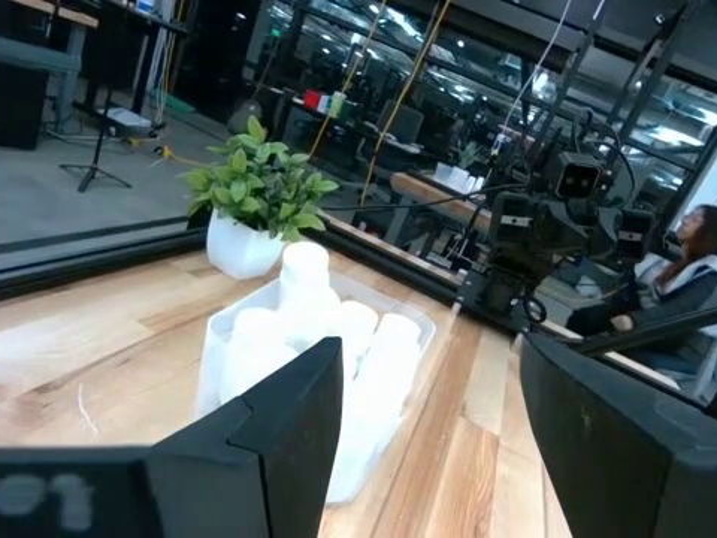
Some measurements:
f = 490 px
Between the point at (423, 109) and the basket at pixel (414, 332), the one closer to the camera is the basket at pixel (414, 332).
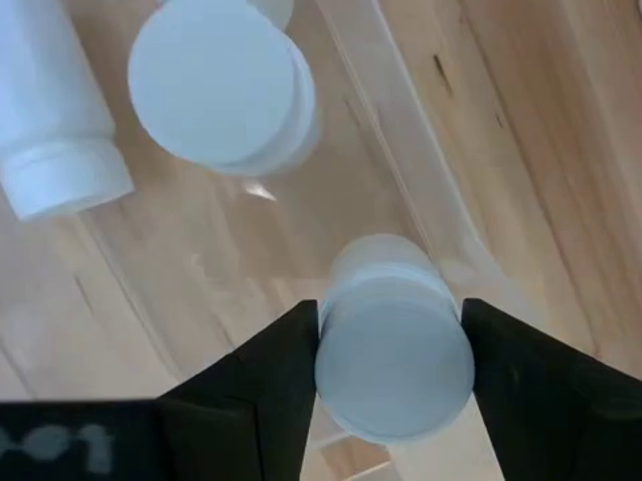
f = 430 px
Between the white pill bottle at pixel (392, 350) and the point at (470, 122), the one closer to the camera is the white pill bottle at pixel (392, 350).
